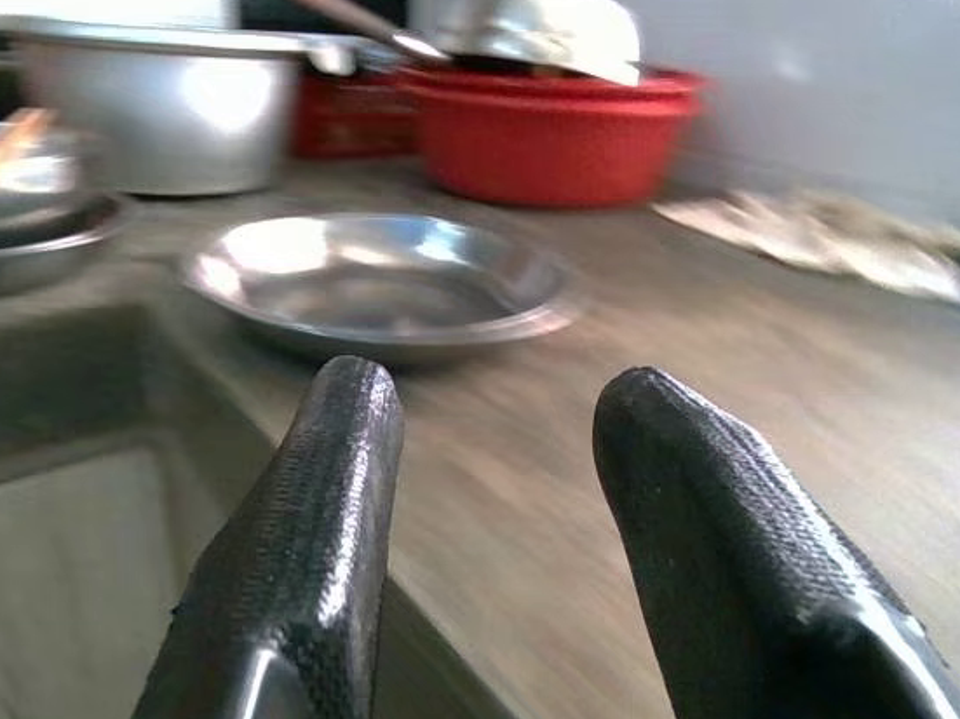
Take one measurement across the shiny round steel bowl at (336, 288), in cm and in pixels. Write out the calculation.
True size ~ 17.0 cm
Endpoints: (192, 288), (574, 288)
Apparent size = 574 - 192 = 382 px
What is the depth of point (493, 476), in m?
0.24
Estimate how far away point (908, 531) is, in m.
0.23
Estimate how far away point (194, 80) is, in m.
0.50
